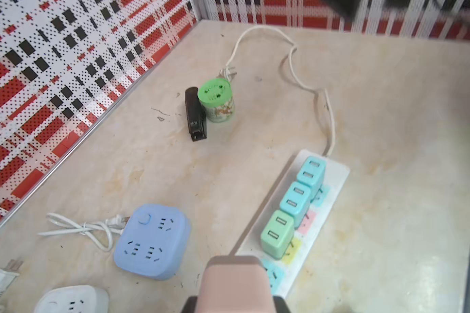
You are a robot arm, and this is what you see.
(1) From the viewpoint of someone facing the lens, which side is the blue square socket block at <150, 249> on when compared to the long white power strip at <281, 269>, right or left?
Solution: right
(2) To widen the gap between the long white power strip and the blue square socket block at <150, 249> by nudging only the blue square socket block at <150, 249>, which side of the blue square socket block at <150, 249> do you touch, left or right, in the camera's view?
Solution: right
